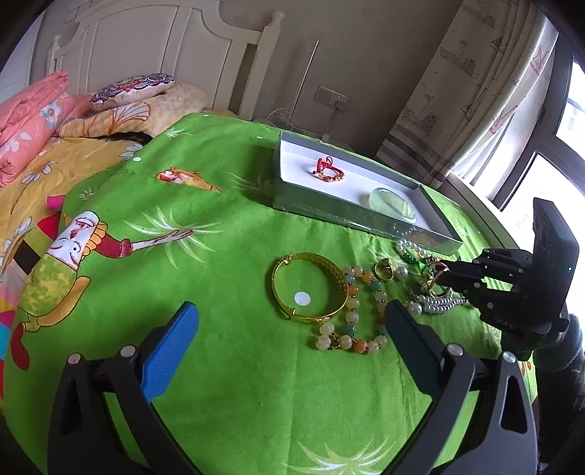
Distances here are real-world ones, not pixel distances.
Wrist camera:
**Question:** what is distance between pixel x=158, y=310 and pixel x=445, y=281
**Answer:** 25.1 centimetres

**Question:** Looking at this photo, would you say pixel x=268, y=362 is nearer to the camera than the tray at x=351, y=216?
**Answer:** yes

**Question:** Estimate depth: pixel x=333, y=400.
**Answer:** 11.2 centimetres

